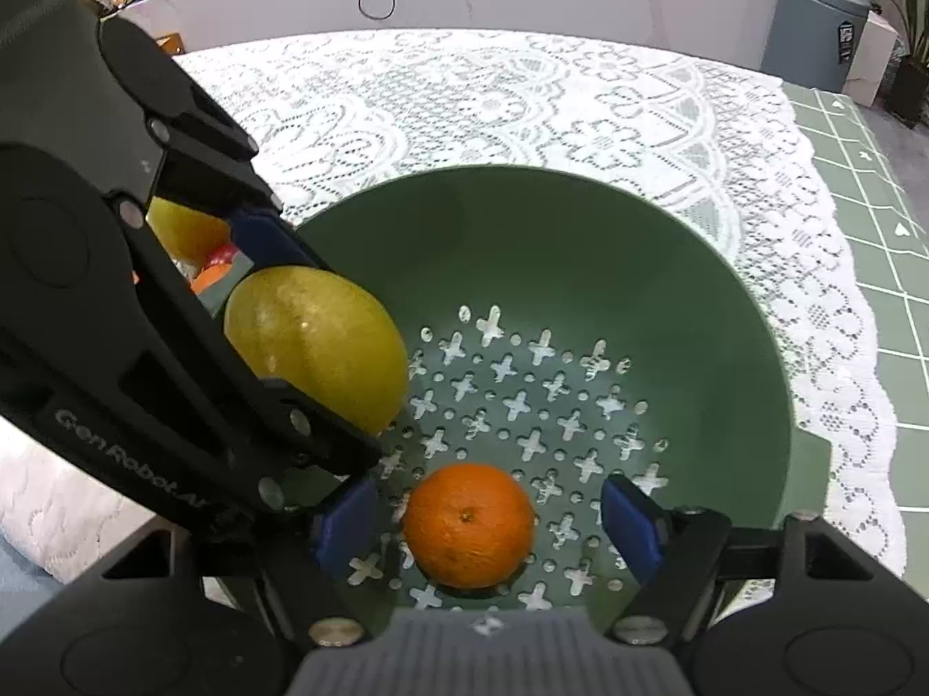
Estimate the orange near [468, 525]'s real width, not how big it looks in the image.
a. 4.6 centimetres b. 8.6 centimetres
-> a
